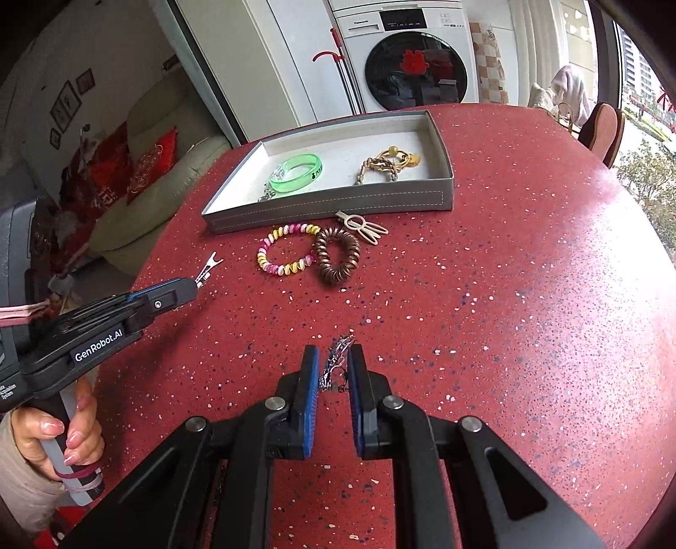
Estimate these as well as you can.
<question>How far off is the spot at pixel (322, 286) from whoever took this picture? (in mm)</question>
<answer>216 mm</answer>
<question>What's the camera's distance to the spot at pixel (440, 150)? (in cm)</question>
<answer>24.6 cm</answer>
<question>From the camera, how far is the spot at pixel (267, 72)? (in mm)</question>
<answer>734 mm</answer>
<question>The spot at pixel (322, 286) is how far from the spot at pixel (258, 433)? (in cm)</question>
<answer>16.2 cm</answer>
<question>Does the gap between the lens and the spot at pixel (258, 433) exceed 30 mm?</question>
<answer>yes</answer>
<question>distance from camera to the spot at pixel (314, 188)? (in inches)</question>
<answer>11.8 in</answer>
